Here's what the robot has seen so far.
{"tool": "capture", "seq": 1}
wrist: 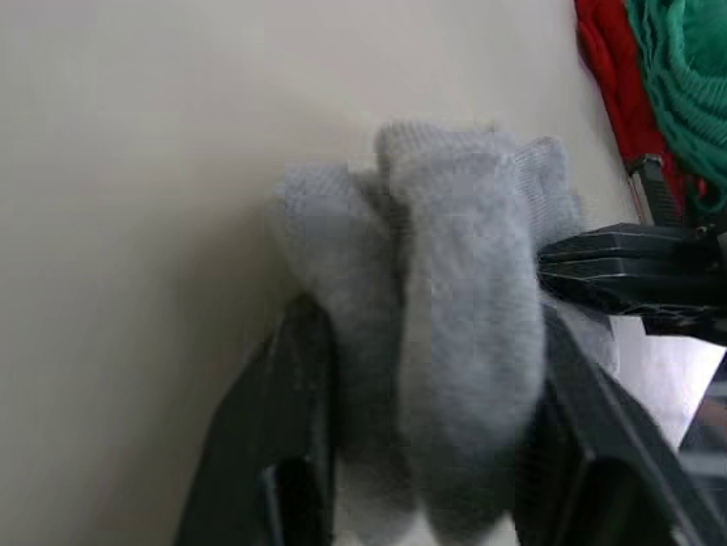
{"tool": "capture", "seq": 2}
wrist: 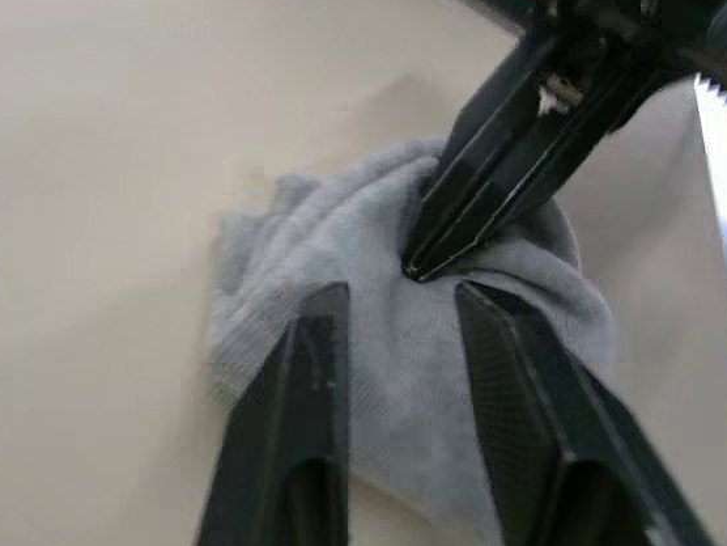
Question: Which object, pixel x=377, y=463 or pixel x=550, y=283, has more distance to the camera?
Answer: pixel x=550, y=283

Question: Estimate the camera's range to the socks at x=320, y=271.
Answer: about 10.6 cm

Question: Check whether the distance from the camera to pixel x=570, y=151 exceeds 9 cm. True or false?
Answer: true

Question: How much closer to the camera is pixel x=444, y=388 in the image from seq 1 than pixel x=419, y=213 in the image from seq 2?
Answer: 7.0 cm

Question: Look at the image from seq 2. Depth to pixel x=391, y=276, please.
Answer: about 12.4 cm

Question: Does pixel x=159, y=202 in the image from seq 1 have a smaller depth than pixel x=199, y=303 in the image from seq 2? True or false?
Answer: true

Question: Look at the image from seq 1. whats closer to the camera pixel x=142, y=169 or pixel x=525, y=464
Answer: pixel x=525, y=464

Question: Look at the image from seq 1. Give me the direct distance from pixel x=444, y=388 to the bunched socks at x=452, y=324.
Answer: about 0.8 cm

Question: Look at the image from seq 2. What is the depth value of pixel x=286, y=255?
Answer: about 11.1 cm

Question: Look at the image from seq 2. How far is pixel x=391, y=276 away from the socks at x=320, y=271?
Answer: about 2.3 cm

